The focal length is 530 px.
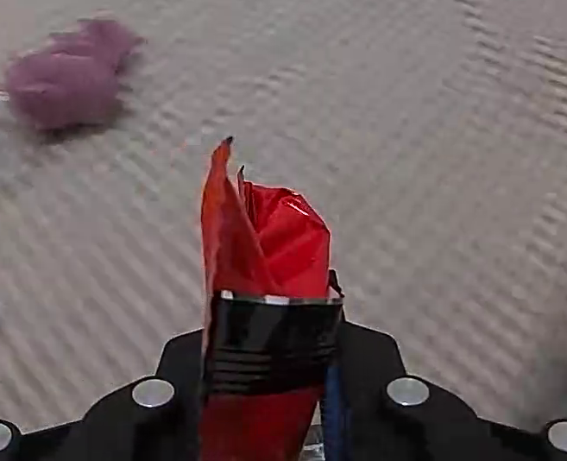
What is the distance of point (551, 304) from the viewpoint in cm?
27.2

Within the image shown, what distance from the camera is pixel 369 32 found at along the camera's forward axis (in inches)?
14.62

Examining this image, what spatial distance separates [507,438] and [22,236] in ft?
0.896

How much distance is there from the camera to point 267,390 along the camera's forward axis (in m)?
0.088

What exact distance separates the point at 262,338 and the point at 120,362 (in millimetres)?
187

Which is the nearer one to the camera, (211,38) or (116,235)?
(116,235)

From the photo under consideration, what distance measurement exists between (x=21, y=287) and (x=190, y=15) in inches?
9.34

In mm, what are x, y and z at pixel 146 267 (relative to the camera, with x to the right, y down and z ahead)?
(-72, 20, 274)

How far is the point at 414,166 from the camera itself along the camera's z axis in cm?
31.2

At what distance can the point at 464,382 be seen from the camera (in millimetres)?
250

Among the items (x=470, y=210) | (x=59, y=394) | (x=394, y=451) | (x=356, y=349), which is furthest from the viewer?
(x=470, y=210)

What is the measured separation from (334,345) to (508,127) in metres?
0.291

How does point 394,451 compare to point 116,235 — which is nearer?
point 394,451

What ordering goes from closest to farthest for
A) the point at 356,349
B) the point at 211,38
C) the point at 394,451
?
the point at 394,451 → the point at 356,349 → the point at 211,38

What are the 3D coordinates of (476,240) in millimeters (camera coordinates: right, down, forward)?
(109, 8, 289)

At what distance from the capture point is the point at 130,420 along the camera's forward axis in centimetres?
7.6

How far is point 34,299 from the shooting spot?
10.21 inches

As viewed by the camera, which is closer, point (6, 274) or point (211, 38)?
point (6, 274)

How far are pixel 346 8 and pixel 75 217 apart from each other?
0.836ft

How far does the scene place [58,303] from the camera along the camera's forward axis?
0.259m

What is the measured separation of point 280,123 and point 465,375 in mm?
184

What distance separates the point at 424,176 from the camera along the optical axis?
12.15 inches

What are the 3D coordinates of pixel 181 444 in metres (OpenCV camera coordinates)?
(-0.015, 0.033, 0.076)
